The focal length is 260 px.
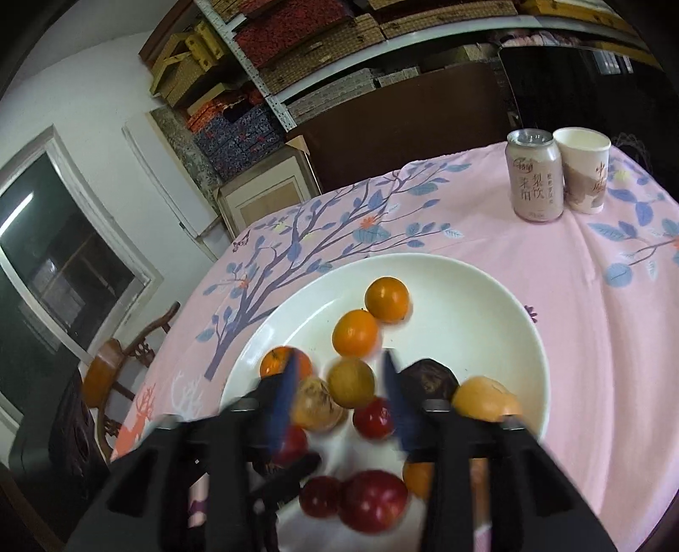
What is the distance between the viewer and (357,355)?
199mm

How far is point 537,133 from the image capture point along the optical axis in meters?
0.18

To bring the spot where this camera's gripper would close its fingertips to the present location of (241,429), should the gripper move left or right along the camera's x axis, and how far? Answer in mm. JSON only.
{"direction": "left", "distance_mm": 31}

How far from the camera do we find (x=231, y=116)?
1109 millimetres

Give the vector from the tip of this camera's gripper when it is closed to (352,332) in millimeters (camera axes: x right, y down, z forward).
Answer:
(7, -4, 69)

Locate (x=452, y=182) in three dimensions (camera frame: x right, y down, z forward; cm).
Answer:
(16.4, -15.9, 33.8)

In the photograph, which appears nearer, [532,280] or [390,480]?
[390,480]

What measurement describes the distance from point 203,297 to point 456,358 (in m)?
0.47

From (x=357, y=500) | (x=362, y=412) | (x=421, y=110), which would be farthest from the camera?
(x=421, y=110)

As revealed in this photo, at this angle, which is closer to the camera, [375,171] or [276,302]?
[276,302]

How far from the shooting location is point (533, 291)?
0.18 m

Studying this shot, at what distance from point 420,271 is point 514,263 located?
3.75 inches

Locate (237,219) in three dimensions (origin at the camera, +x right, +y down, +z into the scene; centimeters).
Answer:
(-58.0, -39.2, 133.9)

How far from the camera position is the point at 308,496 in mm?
122

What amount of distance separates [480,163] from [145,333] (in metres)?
1.23

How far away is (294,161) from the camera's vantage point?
103.5 cm

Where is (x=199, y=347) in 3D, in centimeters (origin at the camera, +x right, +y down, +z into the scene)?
(-22.4, 9.0, 36.3)

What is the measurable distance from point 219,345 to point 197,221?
1.23 metres

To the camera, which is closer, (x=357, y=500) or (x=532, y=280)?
(x=357, y=500)

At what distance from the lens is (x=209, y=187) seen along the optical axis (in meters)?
1.33

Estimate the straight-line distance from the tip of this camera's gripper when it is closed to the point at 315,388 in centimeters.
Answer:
5.5

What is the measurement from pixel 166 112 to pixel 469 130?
1579mm

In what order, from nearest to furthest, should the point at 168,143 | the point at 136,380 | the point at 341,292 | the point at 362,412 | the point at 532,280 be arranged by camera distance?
the point at 362,412 < the point at 532,280 < the point at 341,292 < the point at 136,380 < the point at 168,143

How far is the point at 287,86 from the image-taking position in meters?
0.83

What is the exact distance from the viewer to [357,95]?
2.746 ft

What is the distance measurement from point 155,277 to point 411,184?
1286mm

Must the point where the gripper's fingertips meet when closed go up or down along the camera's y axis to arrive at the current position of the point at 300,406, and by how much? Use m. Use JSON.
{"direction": "down", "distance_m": 0.044}
